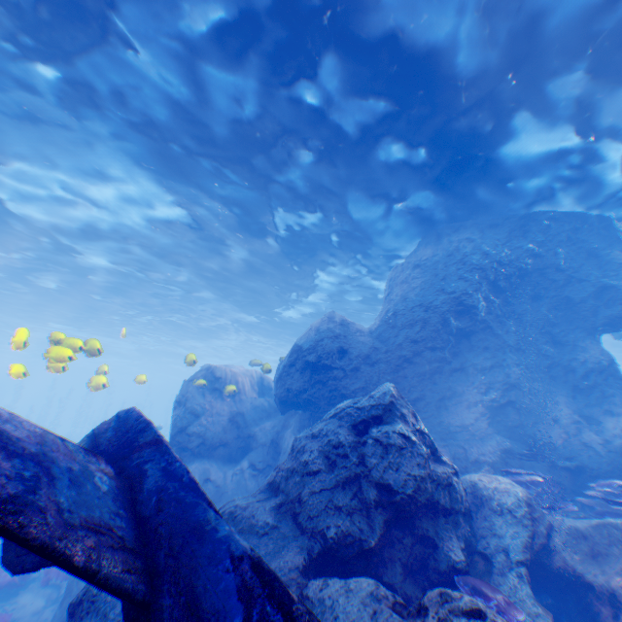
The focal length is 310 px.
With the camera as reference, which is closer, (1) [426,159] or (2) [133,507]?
(2) [133,507]

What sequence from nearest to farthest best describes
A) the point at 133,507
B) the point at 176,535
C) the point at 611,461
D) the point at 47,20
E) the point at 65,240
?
the point at 176,535 < the point at 133,507 < the point at 47,20 < the point at 611,461 < the point at 65,240

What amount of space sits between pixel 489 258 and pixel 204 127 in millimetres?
10972

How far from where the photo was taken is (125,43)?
763 centimetres

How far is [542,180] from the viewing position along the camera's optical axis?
10922mm

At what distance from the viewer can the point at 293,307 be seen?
24.5 meters

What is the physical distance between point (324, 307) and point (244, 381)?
11.3m

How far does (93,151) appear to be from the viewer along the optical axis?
35.7 feet

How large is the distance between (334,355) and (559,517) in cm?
714

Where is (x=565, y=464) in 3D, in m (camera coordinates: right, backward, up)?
(7.67, -9.39, -4.62)

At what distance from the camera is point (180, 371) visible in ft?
211

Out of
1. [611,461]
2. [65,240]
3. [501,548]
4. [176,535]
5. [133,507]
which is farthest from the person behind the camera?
[65,240]

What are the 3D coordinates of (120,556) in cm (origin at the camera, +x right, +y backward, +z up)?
(-153, -249, -197)

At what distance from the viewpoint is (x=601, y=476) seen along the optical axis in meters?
9.09

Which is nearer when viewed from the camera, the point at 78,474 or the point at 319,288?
the point at 78,474

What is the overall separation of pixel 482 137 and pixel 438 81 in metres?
2.50

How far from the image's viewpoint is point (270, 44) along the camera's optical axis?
24.5ft

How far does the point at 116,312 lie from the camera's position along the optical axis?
28.4 metres

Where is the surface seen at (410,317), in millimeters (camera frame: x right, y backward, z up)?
(3734, -11656, -237)

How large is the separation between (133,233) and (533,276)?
18.2m

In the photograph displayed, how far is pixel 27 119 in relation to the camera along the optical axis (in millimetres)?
9812

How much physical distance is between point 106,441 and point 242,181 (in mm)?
10143

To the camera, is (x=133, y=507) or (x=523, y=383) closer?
(x=133, y=507)
